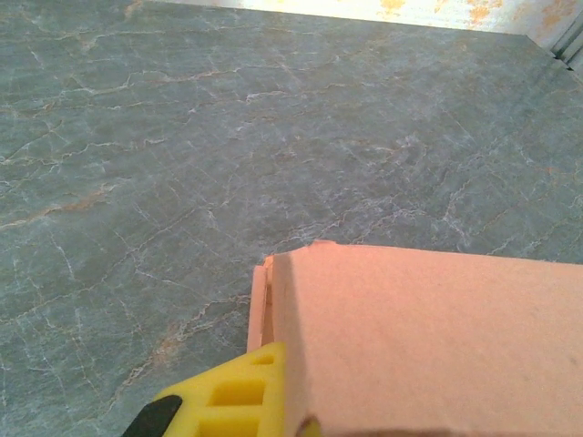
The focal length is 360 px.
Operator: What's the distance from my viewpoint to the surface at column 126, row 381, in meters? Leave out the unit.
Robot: 0.158
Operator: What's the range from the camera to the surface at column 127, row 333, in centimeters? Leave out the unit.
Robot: 16.9
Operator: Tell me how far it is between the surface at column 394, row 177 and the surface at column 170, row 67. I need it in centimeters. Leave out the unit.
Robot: 20.4
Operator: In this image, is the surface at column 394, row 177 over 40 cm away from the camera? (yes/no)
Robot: no
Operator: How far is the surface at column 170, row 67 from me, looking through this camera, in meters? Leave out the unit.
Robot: 0.297
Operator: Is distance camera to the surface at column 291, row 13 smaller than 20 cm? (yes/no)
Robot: no
